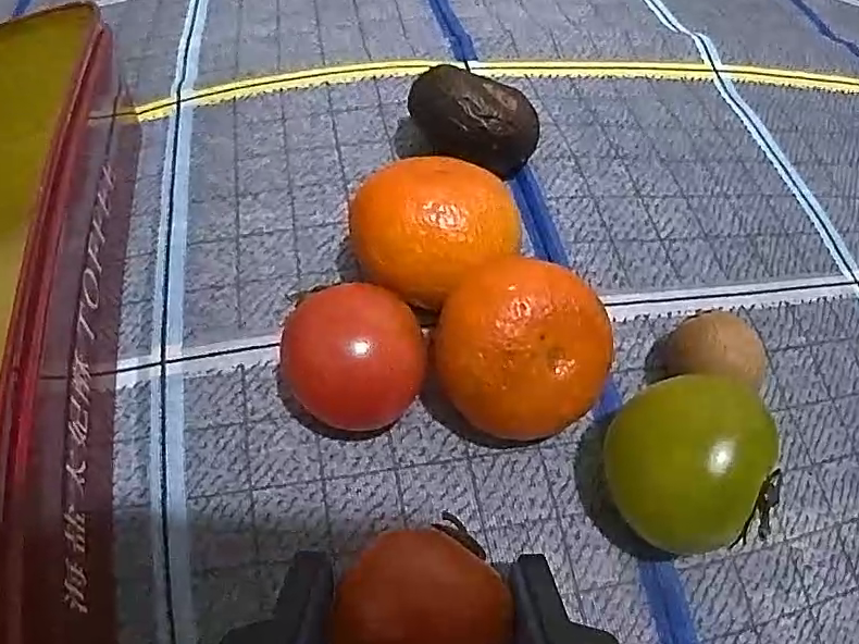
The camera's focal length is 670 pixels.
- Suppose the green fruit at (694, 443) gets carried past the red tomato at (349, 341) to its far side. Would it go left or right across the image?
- Left
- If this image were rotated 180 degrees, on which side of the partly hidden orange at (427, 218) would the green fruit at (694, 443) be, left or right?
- Left
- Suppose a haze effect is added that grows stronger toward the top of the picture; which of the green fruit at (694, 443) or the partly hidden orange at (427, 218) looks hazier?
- The partly hidden orange
